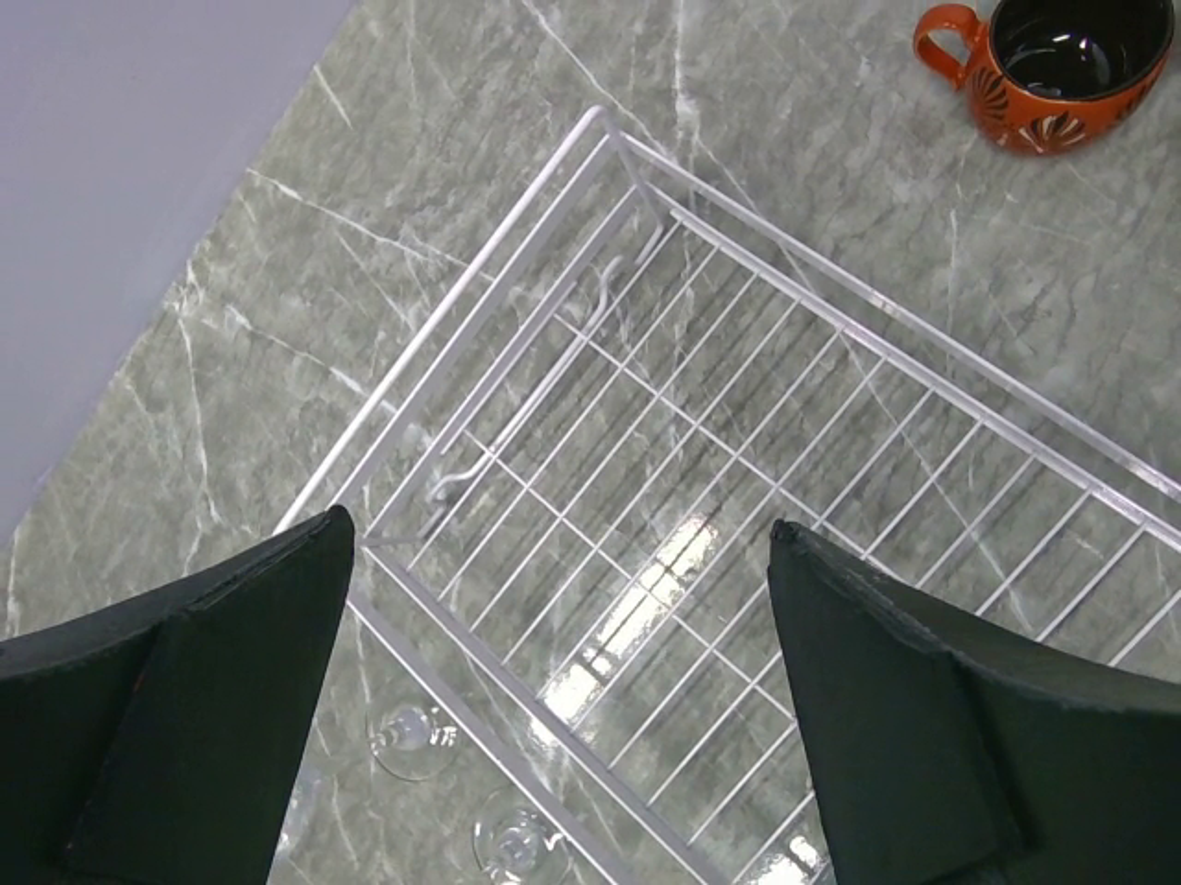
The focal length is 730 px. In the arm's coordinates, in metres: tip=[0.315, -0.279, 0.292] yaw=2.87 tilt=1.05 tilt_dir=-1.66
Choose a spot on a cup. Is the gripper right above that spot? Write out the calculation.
Cup: at (1056, 72)
Where the gripper would land: (725, 546)
Error right in the image ≈ 0.177 m
Error up in the image ≈ 0.244 m
Image right, in the arm's axes = (cos(yaw), sin(yaw)) = (cos(2.87), sin(2.87)) = (-0.963, 0.268)
Image up, in the arm's axes = (-sin(yaw), cos(yaw)) = (-0.268, -0.963)
Move = error right × image right + error up × image up = 0.177 × (-0.963, 0.268) + 0.244 × (-0.268, -0.963) = (-0.236, -0.188) m
Target = tip + move = (0.315, -0.279) + (-0.236, -0.188) = (0.079, -0.467) m
Distance to move = √((-0.236)² + (-0.188)²) = 0.302 m
Lined up (within 0.02 m)? 0.302 ≥ 0.02, so no
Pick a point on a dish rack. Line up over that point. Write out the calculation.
Dish rack: at (646, 378)
Where the gripper would land: (725, 546)
Error right in the image ≈ -0.045 m
Error up in the image ≈ 0.099 m
Image right, in the arm's axes = (cos(yaw), sin(yaw)) = (cos(2.87), sin(2.87)) = (-0.963, 0.268)
Image up, in the arm's axes = (-sin(yaw), cos(yaw)) = (-0.268, -0.963)
Move = error right × image right + error up × image up = -0.045 × (-0.963, 0.268) + 0.099 × (-0.268, -0.963) = (0.017, -0.107) m
Target = tip + move = (0.315, -0.279) + (0.017, -0.107) = (0.332, -0.386) m
Distance to move = √(0.017² + (-0.107)²) = 0.108 m
Already lined up (within 0.02 m)? 0.108 ≥ 0.02, so no
